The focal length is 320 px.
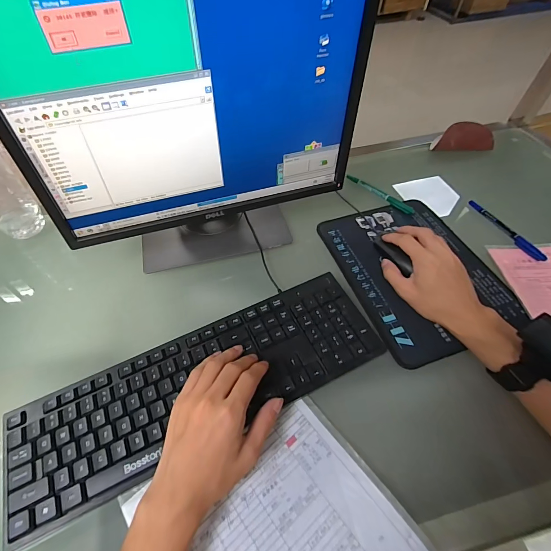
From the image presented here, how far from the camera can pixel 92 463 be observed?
1.098ft

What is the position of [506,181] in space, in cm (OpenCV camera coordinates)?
(54.0, -23.1, 79.9)

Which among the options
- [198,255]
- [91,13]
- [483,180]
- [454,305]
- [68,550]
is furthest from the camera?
[483,180]

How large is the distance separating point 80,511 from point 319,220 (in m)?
0.48

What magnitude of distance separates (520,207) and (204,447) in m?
0.87

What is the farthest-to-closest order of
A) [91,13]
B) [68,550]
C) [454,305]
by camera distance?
1. [454,305]
2. [68,550]
3. [91,13]

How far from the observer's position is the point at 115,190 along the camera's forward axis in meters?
0.37

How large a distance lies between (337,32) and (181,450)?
44.4 centimetres

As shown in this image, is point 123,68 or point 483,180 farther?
point 483,180

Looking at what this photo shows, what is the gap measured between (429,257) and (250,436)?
0.31 m

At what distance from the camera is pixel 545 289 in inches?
20.18

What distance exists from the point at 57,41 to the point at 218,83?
15.2cm

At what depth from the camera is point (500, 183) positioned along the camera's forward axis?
81.8cm

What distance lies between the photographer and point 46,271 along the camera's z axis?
23.72 inches

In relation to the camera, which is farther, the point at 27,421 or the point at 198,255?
the point at 198,255

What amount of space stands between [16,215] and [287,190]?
1.555ft

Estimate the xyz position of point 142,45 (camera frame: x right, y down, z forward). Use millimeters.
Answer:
(-126, -218, 267)

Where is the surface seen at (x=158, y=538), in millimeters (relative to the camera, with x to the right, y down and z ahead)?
(-98, 210, 279)

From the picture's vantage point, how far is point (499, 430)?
403 mm

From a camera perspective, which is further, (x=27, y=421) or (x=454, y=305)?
(x=454, y=305)

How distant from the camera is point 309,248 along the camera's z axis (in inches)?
20.62

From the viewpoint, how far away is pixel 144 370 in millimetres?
384

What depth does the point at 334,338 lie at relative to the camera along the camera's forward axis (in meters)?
0.42
